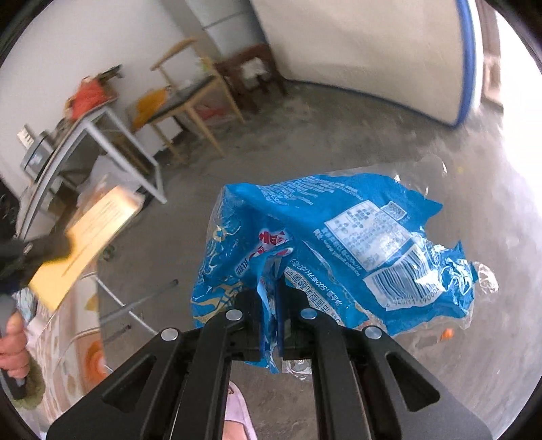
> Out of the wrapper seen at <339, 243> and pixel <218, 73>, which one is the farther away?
pixel <218, 73>
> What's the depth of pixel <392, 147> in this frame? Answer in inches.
roughly 26 in
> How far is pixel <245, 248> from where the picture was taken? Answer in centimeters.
roughly 10 cm
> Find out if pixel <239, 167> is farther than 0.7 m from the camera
yes
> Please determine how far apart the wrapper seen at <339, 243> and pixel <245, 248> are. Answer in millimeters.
roughly 46 mm
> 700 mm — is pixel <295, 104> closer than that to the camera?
no
